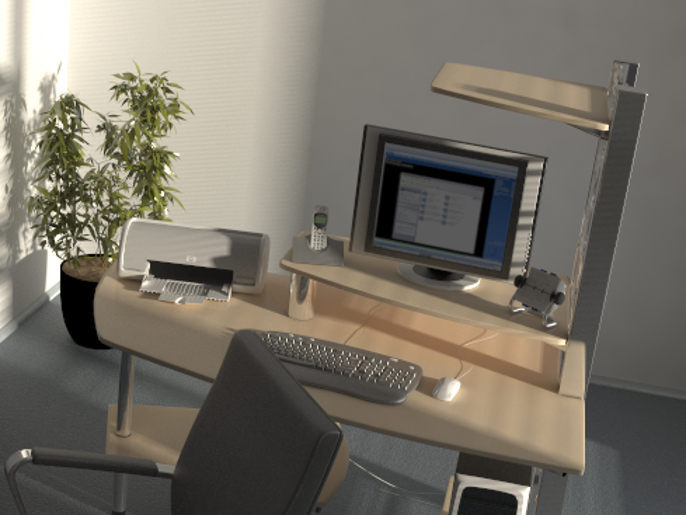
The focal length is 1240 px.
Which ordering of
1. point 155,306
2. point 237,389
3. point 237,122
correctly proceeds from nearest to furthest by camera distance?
point 237,389, point 155,306, point 237,122

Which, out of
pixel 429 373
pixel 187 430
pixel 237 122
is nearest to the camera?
pixel 429 373

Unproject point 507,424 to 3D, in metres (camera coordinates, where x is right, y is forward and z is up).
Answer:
(0.41, 3.11, -0.42)

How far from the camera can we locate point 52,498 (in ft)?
12.9

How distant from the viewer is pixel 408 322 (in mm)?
3689

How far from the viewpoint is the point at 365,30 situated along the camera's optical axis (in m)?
5.00

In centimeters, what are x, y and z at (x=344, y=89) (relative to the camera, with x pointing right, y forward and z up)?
(1, 509, 68)

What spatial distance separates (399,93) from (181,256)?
1653mm

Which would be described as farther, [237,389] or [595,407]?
[595,407]

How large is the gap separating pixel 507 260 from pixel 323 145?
185 cm

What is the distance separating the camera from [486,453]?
296 centimetres

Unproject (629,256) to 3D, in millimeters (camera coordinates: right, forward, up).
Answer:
(1182, 5088, 6)

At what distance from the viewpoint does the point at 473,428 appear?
3063 millimetres

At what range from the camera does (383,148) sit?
347cm

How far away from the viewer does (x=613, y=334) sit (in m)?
5.20

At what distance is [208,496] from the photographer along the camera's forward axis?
256cm

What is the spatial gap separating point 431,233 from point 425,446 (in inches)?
50.1

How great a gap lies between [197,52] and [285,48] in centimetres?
37

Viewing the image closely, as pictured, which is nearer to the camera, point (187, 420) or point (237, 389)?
point (237, 389)

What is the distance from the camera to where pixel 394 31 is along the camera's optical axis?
4.99 m

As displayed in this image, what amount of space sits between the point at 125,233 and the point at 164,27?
167 cm

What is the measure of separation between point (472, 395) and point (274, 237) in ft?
7.32
